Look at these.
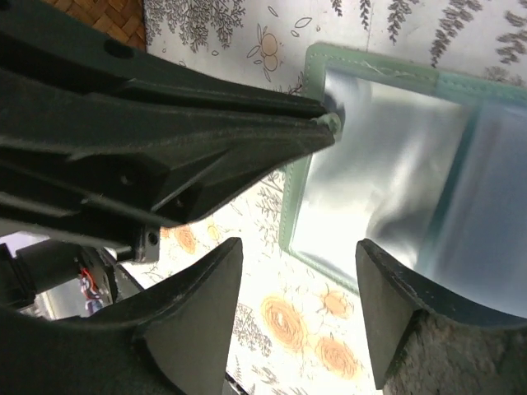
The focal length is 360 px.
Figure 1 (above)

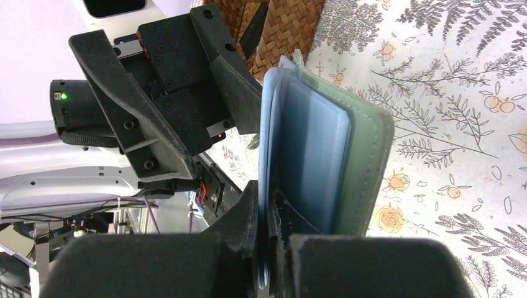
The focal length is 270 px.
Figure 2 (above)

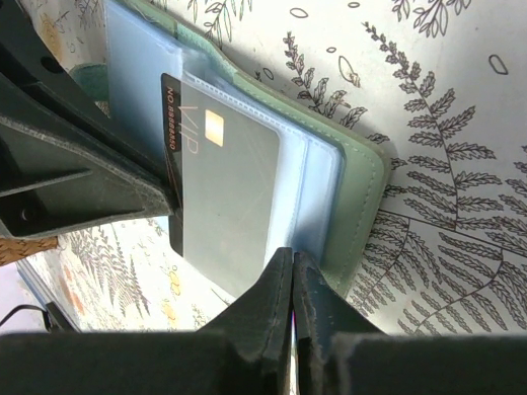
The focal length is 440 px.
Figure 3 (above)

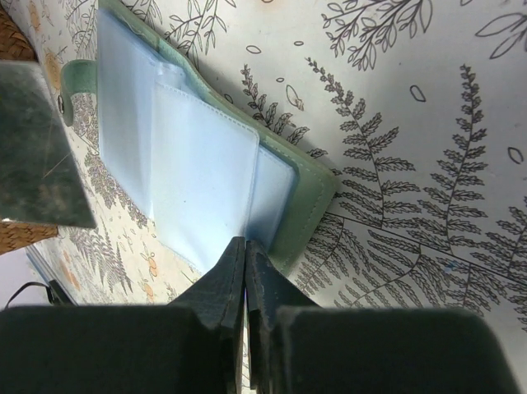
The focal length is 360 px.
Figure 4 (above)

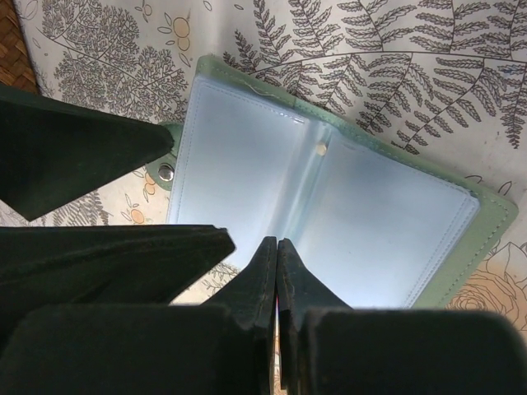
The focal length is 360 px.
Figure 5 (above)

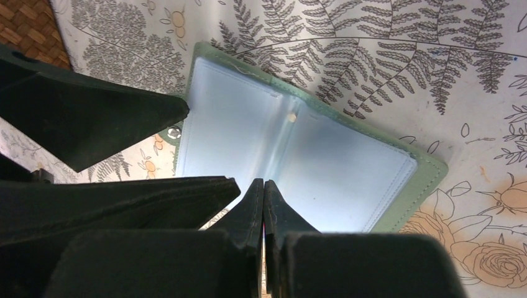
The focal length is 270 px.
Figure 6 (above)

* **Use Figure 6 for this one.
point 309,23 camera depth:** 14 cm
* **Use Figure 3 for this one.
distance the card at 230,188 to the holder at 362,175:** 5 cm
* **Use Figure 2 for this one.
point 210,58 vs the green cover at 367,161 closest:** the green cover at 367,161
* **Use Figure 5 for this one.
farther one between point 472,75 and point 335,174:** point 335,174
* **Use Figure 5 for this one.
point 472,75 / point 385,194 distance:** 6 cm
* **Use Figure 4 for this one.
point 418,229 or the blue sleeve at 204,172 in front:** point 418,229
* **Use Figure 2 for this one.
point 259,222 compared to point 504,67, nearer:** point 259,222
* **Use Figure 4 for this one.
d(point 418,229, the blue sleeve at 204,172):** 8 cm
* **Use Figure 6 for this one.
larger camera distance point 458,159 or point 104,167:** point 104,167
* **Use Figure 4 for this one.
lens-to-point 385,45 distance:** 9 cm
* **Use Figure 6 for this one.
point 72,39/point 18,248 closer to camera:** point 18,248
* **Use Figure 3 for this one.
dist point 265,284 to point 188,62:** 9 cm
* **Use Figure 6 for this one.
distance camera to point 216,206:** 12 cm
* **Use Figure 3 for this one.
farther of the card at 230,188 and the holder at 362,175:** the card
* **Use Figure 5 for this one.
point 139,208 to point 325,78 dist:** 16 cm
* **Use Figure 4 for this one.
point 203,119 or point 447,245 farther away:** point 203,119
